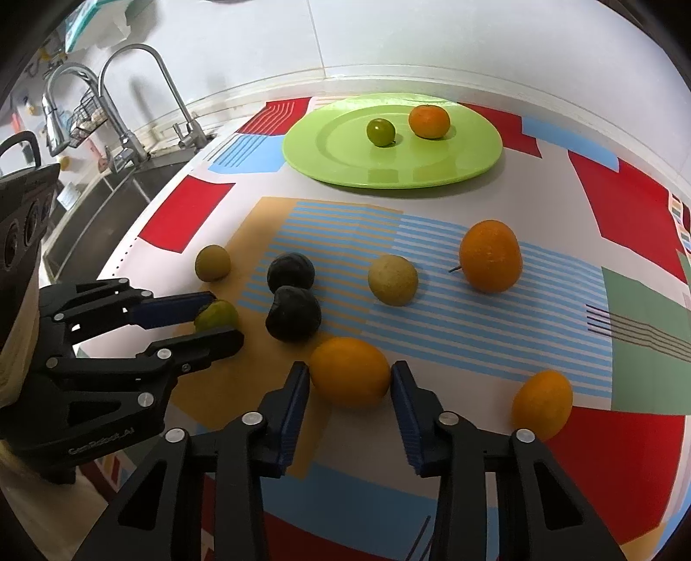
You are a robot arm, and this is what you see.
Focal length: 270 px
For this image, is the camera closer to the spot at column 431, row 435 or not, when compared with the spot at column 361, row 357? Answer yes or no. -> Yes.
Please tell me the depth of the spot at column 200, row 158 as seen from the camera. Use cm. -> 31.5
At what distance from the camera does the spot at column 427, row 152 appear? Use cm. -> 21.4
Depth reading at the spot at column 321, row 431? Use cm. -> 12.1
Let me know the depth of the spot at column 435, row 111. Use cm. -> 20.2
